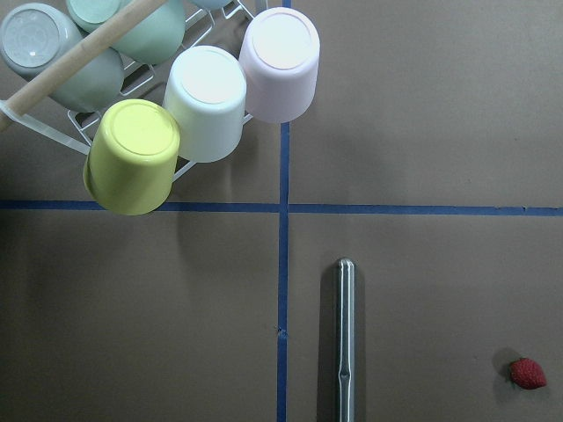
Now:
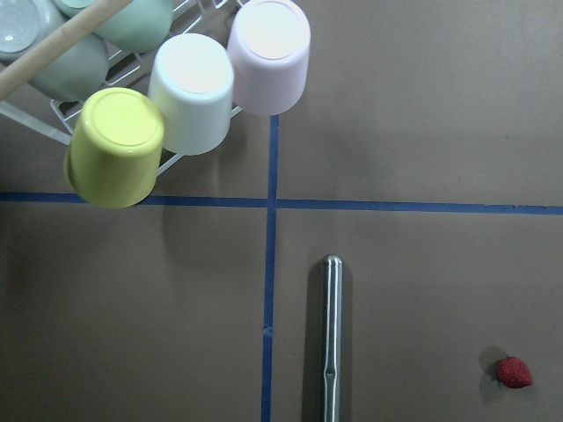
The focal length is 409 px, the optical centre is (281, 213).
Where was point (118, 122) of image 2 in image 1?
moved
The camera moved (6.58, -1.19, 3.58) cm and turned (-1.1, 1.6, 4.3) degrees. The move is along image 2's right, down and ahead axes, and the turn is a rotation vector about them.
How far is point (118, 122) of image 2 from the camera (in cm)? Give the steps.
In image 1: it moved, so can't triangulate
Depth ≈ 27.3 cm
